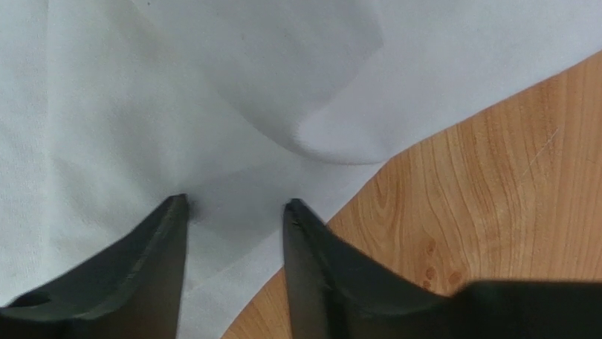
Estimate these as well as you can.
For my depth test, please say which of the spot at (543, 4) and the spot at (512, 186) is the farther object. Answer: the spot at (512, 186)
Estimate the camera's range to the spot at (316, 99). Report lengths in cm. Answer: 14.6 cm
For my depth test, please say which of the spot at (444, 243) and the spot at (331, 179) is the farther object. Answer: the spot at (444, 243)
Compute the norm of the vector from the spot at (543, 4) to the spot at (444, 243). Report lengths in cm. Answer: 8.6 cm
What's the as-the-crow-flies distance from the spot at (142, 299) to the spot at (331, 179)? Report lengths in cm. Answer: 8.7 cm
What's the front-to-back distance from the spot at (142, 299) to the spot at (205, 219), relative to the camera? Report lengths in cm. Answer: 7.0 cm
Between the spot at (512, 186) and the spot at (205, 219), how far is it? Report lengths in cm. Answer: 10.9 cm
